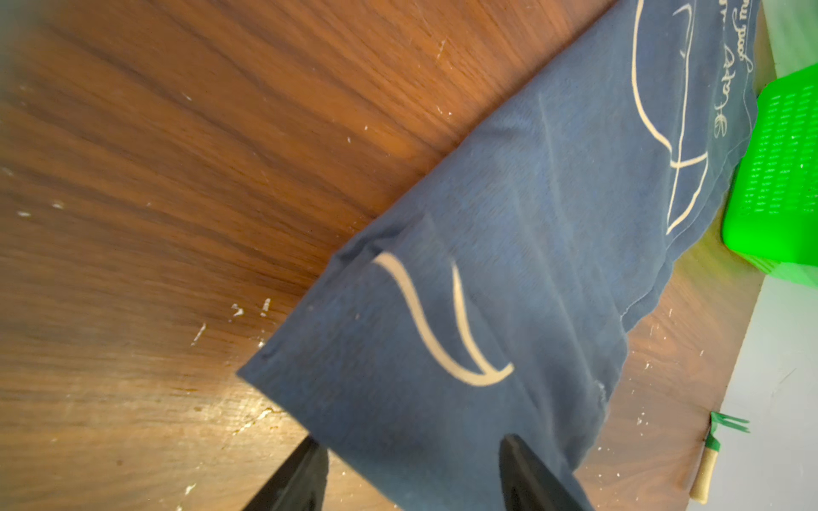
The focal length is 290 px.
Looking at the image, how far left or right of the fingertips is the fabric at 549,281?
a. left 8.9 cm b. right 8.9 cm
b
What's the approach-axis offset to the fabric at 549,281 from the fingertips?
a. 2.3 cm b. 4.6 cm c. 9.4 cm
c
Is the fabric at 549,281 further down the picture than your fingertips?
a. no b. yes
a
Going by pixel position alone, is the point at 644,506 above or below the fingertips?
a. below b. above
a
